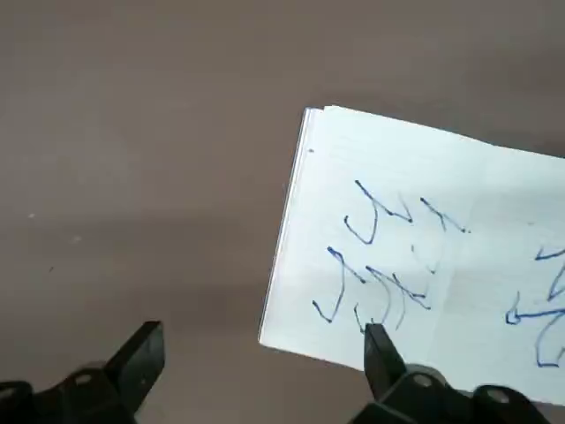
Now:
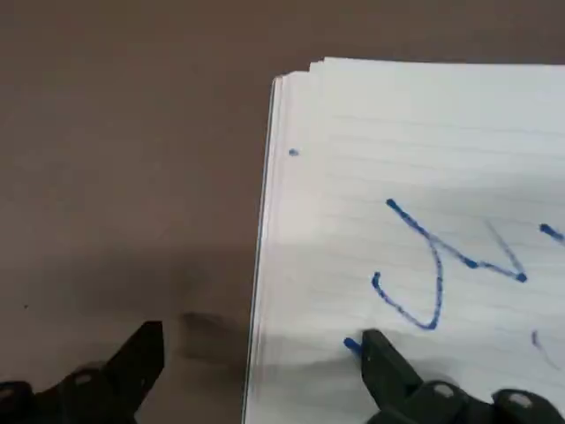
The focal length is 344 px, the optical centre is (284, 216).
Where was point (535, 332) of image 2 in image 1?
[413, 245]
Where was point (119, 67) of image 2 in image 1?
[216, 91]
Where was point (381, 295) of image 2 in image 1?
[347, 226]
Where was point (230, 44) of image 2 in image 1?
[282, 88]
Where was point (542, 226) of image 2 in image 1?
[421, 198]
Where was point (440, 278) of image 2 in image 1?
[376, 219]
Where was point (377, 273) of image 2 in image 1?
[347, 216]
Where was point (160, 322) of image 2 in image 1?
on the gripper
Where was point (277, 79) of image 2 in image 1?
[307, 111]
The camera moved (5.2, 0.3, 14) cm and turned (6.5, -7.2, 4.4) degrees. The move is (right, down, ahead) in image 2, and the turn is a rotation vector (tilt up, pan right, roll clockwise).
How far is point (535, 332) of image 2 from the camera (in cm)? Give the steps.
In image 1: (413, 245)
Lens distortion: small
Without the rotation = (413, 245) rotated by (-6.5, 7.2, -4.4) degrees = (471, 275)
Disparity in x = 471 - 535 = -64 px
Pixels from centre = 471 - 284 = 187 px
Depth = (focal length * move right - pixels from centre * move ahead) / disparity = (344 * 5.2 - 187 * 14) / (-64) = (1788.8 - 2618) / (-64) = -829.2 / (-64) = 13.0 cm
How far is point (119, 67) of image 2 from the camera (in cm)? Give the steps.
In image 1: (216, 91)
Lens distortion: small
Without the rotation = (216, 91) rotated by (-6.5, 7.2, -4.4) degrees = (254, 139)
Disparity in x = 254 - 119 = 135 px
Pixels from centre = 254 - 284 = -30 px
Depth = (focal length * move right - pixels from centre * move ahead) / disparity = (344 * 5.2 - (-30) * 14) / 135 = (1788.8 - (-420)) / 135 = 2208.8 / 135 = 16.4 cm
